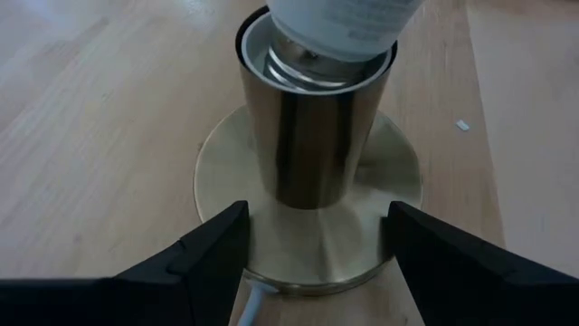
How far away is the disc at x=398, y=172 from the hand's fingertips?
0.046 m
